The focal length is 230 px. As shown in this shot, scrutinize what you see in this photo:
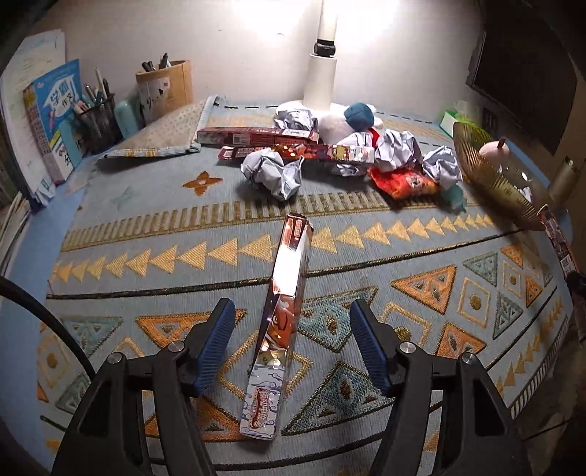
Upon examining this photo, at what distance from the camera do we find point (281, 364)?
11.2cm

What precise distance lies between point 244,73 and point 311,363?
44.7 cm

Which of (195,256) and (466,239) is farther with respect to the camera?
(466,239)

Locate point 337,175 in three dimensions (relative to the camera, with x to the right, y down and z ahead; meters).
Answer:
(0.054, -0.080, 0.248)

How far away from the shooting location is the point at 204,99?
0.296m

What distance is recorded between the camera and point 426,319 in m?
0.150

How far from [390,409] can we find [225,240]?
18.2 centimetres

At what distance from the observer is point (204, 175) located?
0.235 meters

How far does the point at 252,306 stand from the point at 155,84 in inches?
13.41

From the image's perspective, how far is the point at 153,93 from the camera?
23.7cm

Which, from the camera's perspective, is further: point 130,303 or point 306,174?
point 306,174

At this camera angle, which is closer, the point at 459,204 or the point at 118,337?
the point at 118,337

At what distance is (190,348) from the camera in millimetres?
73

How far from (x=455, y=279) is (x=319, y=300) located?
0.139 m

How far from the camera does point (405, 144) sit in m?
0.218

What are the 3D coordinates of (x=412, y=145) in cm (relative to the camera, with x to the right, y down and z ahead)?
(14.1, -11.3, 21.4)

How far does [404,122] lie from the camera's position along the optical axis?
40.4cm

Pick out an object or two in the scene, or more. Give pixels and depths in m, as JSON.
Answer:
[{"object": "folded cloth", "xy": [165, 136], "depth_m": 0.258}, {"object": "long shiny red box", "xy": [280, 322], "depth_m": 0.127}, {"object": "orange snack bag", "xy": [403, 181], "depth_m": 0.212}]
